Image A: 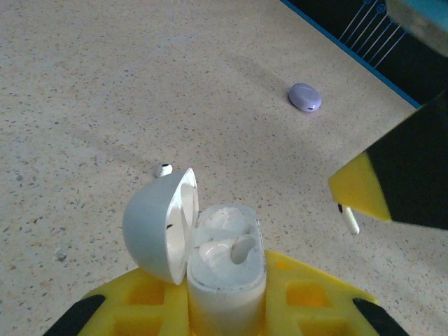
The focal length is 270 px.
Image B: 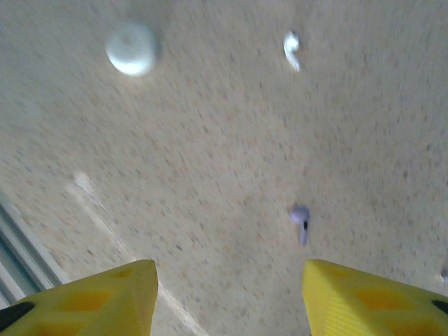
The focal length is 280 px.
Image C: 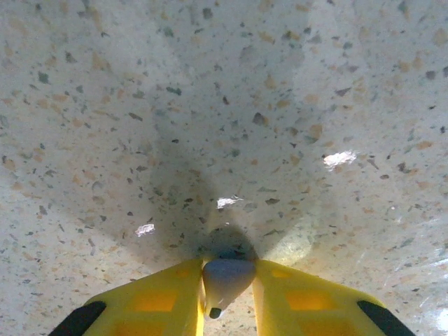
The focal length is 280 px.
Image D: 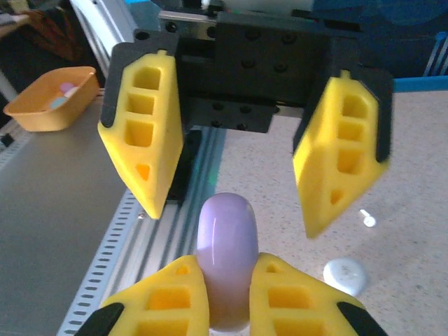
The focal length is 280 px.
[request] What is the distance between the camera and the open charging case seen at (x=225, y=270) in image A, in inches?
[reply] About 2.6 inches
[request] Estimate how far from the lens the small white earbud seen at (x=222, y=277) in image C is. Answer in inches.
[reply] About 3.1 inches
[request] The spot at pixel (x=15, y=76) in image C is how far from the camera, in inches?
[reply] About 2.5 inches
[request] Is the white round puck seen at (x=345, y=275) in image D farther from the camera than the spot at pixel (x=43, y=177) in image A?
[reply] Yes
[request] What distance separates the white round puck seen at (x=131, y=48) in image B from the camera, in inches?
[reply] About 9.9 inches
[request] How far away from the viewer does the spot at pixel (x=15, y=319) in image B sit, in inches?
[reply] About 2.3 inches
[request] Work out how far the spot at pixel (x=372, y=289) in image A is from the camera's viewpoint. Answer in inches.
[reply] About 10.0 inches
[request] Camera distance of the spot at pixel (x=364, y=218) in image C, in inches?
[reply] About 3.1 inches
